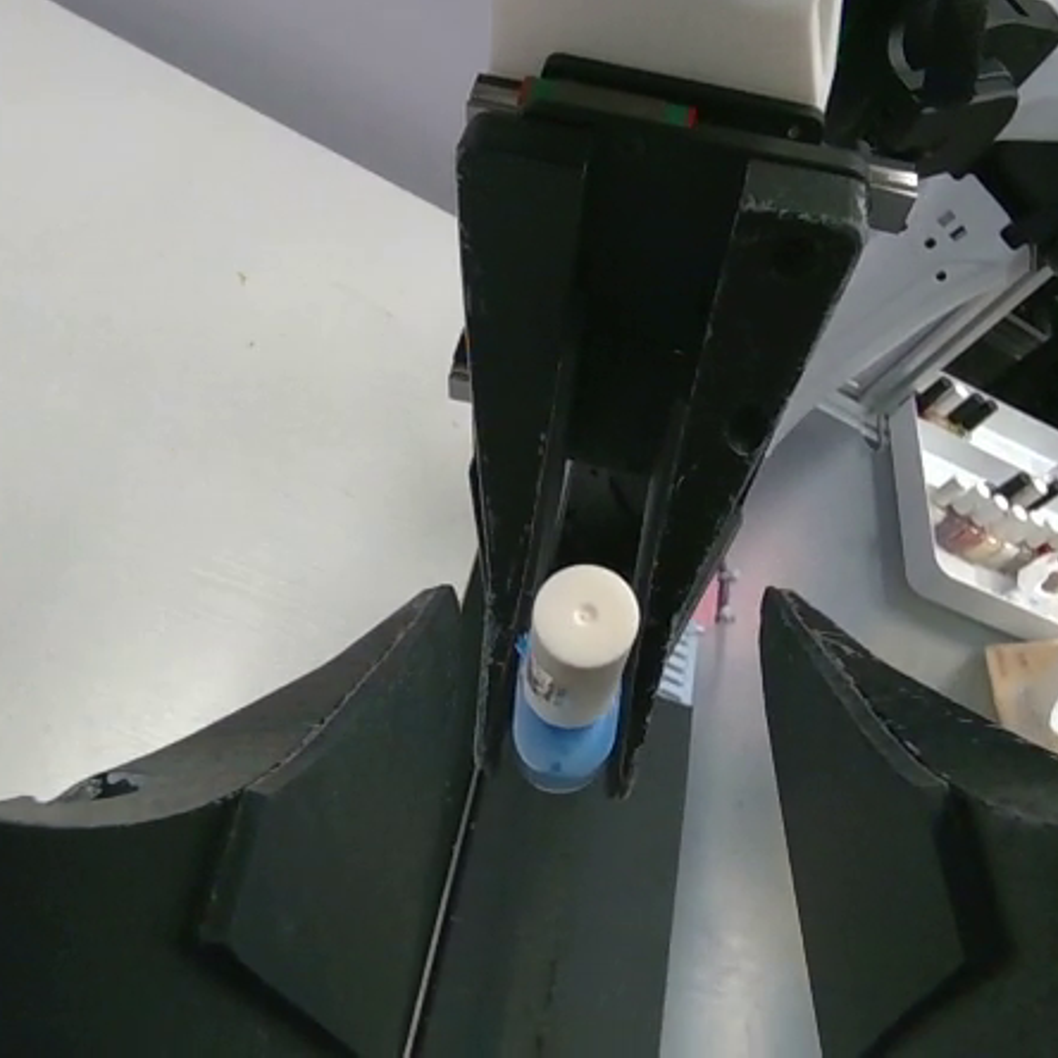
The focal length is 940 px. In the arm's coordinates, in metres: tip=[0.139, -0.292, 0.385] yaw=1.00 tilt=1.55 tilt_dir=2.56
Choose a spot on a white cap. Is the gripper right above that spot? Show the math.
White cap: at (582, 630)
Spot straight below the gripper: (203, 994)
Error right in the picture ≈ -0.009 m (measured parallel to the ground, though from here the point appears right of the landing spot)
Error up in the picture ≈ -0.010 m (measured parallel to the ground, though from here the point appears above the landing spot)
Picture right, in the arm's axes = (cos(yaw), sin(yaw)) = (cos(1.00), sin(1.00)) = (0.540, 0.841)
Picture up, in the arm's axes = (-sin(yaw), cos(yaw)) = (-0.841, 0.540)
Move = error right · picture right + error up · picture up = -0.009 · (0.540, 0.841) + (-0.010) · (-0.841, 0.540) = (0.004, -0.013) m
Target = tip + move = (0.139, -0.292) + (0.004, -0.013) = (0.143, -0.305) m
Distance to move = √(0.004² + (-0.013)²) = 0.014 m
Lined up (within 0.02 m)? 0.014 < 0.02, so yes
